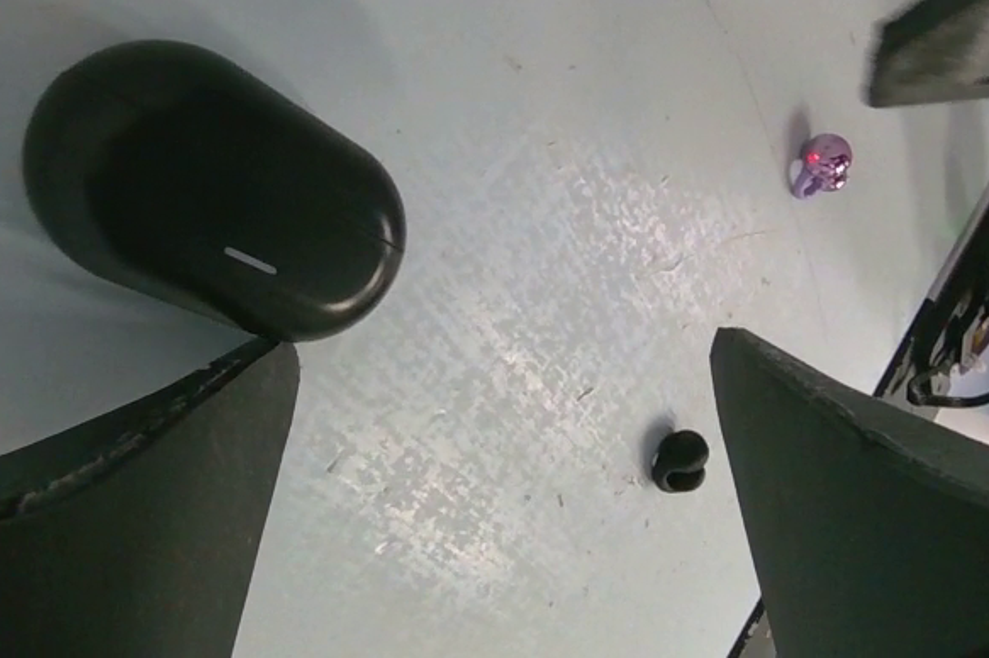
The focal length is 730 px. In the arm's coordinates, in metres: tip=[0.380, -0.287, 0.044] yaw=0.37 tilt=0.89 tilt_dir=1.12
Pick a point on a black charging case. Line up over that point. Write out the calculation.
Black charging case: at (206, 195)
Spot straight below the gripper: (407, 300)
Gap right in the picture ≈ -0.052 m
Gap up in the picture ≈ 0.038 m
Picture right, in the arm's axes = (cos(yaw), sin(yaw)) = (cos(0.37), sin(0.37)) = (0.932, 0.362)
Picture up, in the arm's axes = (-sin(yaw), cos(yaw)) = (-0.362, 0.932)
Move = gap right * picture right + gap up * picture up = -0.052 * (0.932, 0.362) + 0.038 * (-0.362, 0.932) = (-0.062, 0.017) m
Goal = tip + move = (0.380, -0.287) + (-0.062, 0.017) = (0.318, -0.270) m
Distance to move = sqrt((-0.062)^2 + 0.017^2) = 0.064 m
Lined up to begin with (within 0.02 m)? 0.064 >= 0.02, so no
